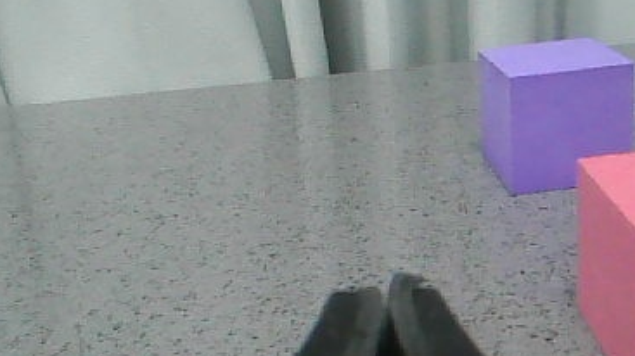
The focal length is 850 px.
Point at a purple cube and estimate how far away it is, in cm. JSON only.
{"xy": [556, 99], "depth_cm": 39.6}
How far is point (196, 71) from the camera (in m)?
0.646
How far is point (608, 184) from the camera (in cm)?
26.8
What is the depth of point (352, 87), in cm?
61.9
